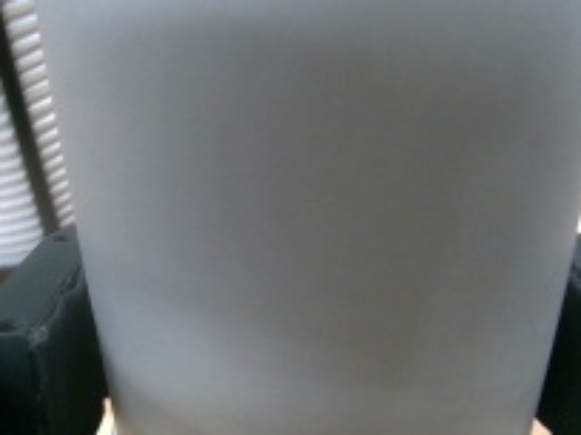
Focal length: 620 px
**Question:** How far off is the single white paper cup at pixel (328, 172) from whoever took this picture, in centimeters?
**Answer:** About 4.9 cm from the camera.

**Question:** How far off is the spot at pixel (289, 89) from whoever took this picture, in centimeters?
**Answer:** About 4.6 cm from the camera.

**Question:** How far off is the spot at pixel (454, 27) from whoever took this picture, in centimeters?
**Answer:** About 4.5 cm from the camera.

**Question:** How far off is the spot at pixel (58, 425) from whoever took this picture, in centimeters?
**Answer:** About 6.9 cm from the camera.

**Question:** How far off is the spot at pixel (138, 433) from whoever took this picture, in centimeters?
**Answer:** About 7.6 cm from the camera.

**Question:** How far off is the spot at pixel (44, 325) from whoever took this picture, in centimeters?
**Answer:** About 6.8 cm from the camera.

